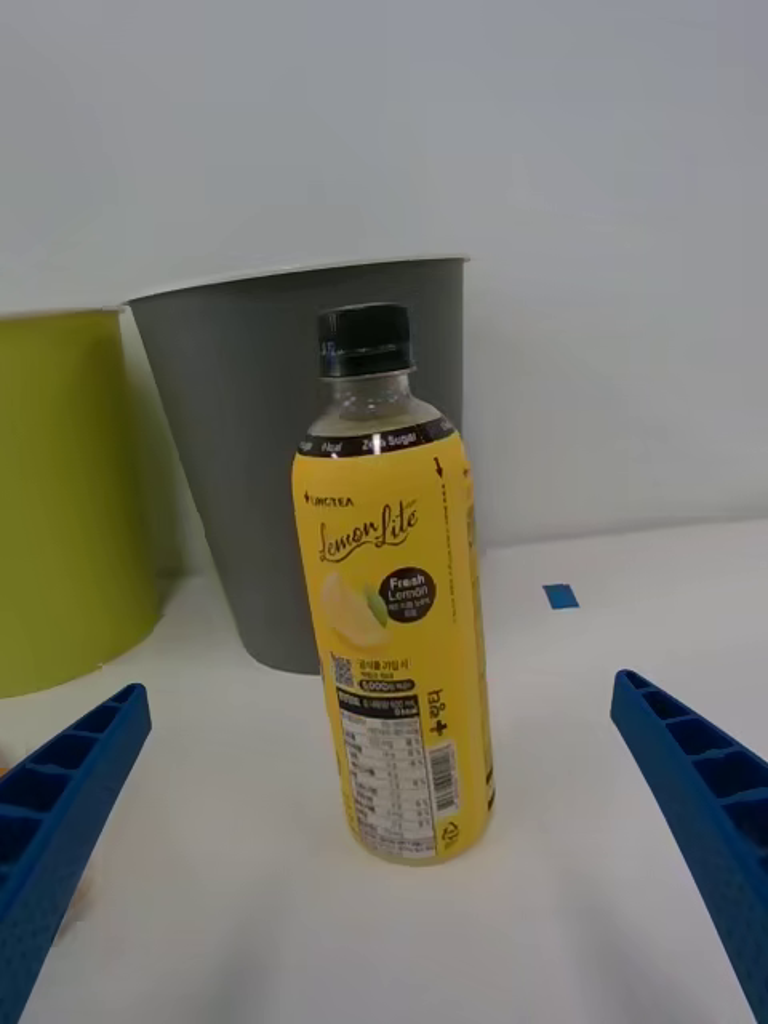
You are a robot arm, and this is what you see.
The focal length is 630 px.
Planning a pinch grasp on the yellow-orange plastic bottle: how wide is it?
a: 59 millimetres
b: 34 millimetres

a

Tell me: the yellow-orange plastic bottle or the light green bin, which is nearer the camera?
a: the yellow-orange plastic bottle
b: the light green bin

a

